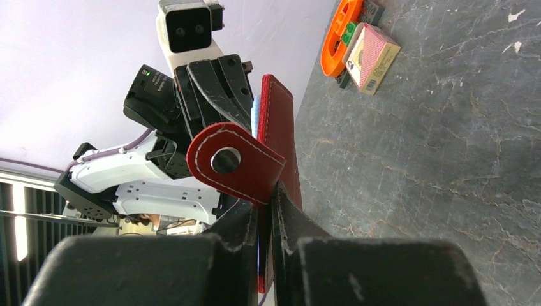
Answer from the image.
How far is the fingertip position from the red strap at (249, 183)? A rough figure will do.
My estimate: 0.05 meters.

